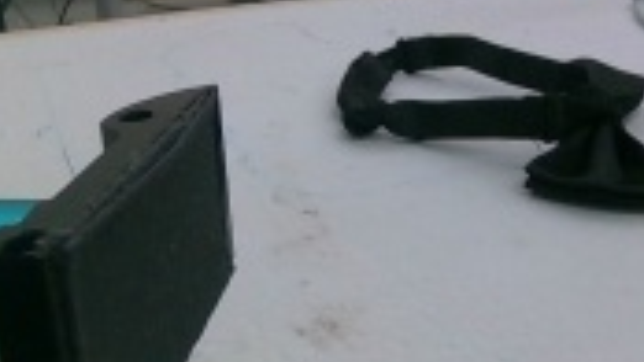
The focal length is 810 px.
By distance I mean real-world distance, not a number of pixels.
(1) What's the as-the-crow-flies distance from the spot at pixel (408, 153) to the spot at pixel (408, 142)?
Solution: About 0.4 inches apart.
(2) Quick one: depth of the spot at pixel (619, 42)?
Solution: Its depth is about 15.5 inches.
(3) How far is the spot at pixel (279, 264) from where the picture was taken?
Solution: Depth: 9.3 inches.
